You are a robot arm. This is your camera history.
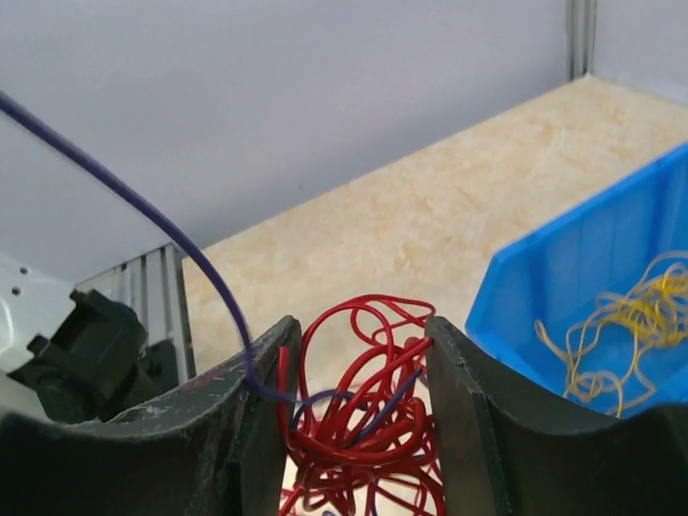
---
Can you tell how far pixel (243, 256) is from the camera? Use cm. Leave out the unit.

63.6

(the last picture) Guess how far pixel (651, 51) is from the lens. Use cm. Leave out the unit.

63.7

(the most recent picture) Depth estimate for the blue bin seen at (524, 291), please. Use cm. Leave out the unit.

35.9

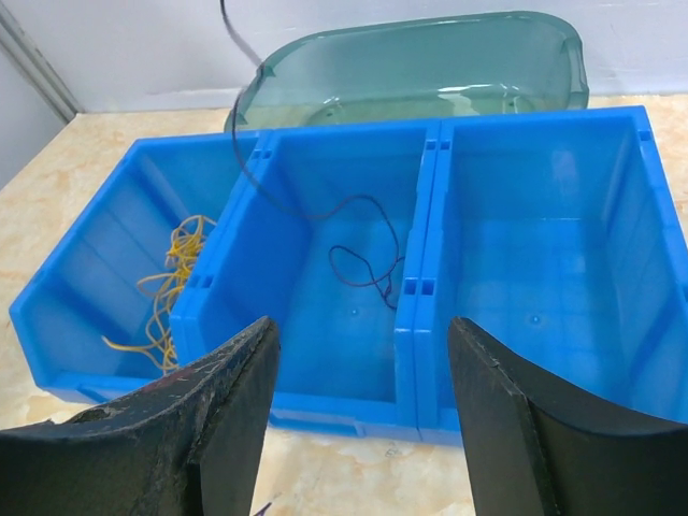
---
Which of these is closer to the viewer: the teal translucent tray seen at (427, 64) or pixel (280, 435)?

pixel (280, 435)

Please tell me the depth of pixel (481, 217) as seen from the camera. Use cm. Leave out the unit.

43.8

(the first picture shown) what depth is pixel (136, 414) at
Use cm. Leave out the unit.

7.7

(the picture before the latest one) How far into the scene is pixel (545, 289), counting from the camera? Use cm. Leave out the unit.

37.0

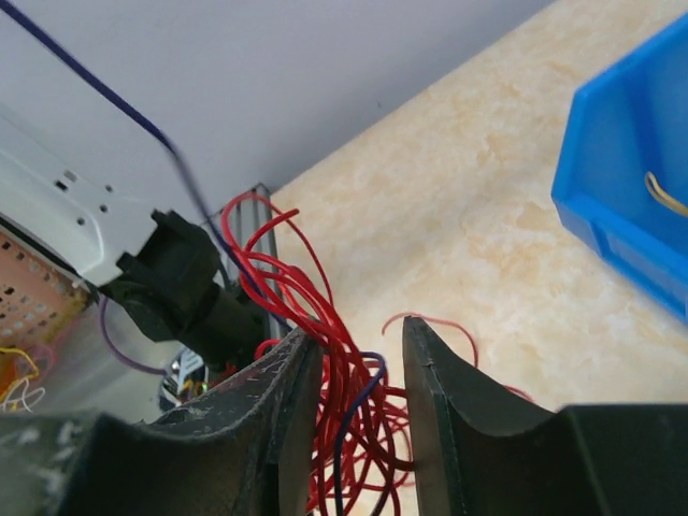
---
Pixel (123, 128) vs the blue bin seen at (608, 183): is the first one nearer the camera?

No

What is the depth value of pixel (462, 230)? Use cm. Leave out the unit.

40.7

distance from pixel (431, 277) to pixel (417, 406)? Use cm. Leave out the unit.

28.1

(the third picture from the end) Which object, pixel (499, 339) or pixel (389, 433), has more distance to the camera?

pixel (499, 339)

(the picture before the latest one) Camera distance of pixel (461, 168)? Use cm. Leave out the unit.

39.8

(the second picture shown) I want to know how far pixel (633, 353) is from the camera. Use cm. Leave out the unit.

30.7

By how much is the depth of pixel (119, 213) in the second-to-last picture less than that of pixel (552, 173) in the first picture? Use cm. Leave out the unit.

12.7

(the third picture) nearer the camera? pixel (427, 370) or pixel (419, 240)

pixel (427, 370)

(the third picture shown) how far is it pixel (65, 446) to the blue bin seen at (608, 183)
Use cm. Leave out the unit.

32.4

